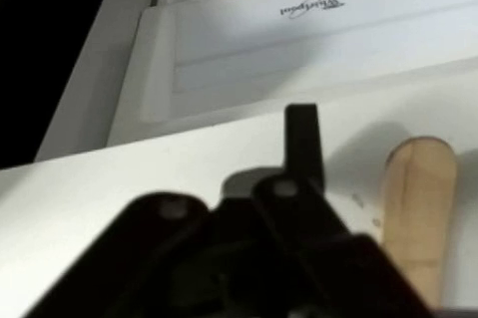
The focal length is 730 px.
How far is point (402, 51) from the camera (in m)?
0.29
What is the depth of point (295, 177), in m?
0.13
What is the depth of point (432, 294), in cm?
17.9
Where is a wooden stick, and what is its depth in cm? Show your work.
Pixel: (418, 189)
Edge pixels: (384, 216), (449, 224)
Apparent size = sqrt((449 - 384)^2 + (224 - 216)^2) = 65 px
Actual size: about 1.5 cm
Distance = focal length * actual size / apparent size = 730 * 1.5 / 65 = 16.8 cm
